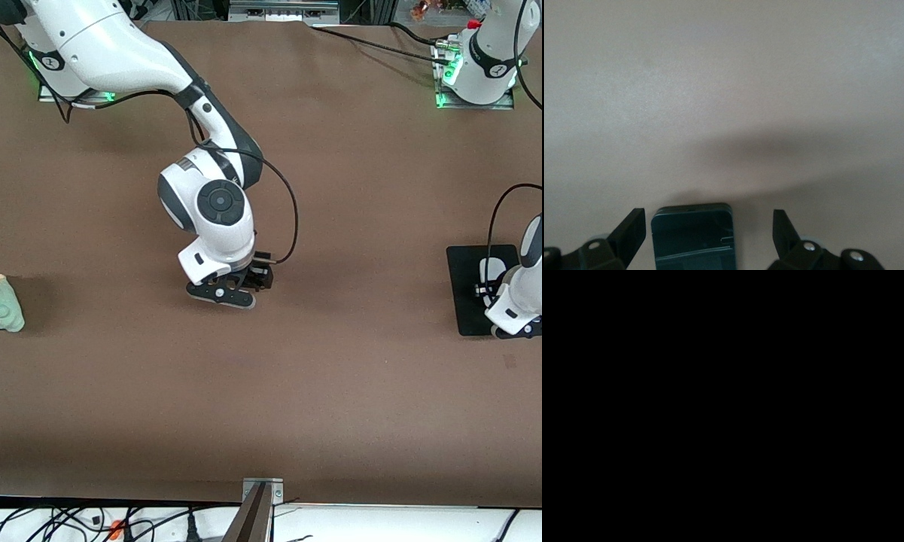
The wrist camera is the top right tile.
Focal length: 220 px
How much more must the gripper move forward for its fingers to be level with the phone located at (693, 236)? Report lengths in millimeters.
23 millimetres
alignment move for the phone located at (693, 236)?
1: 17 millimetres to the left; 31 millimetres down
2: 17 millimetres to the left; 31 millimetres up
1
